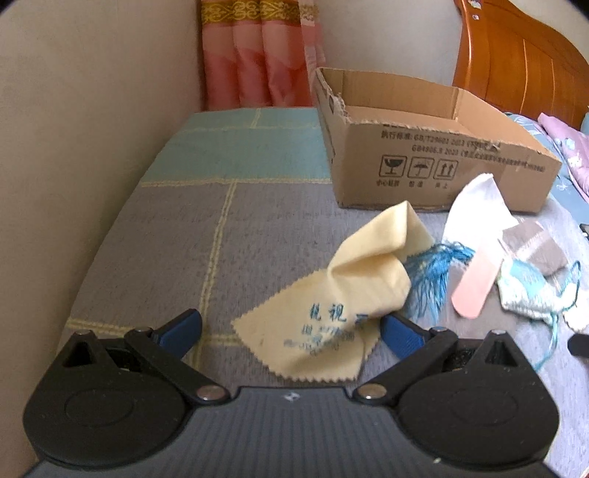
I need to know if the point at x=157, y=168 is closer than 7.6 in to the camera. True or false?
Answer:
false
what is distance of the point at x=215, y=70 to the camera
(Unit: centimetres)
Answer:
52 cm
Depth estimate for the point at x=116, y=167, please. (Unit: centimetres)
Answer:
23 cm
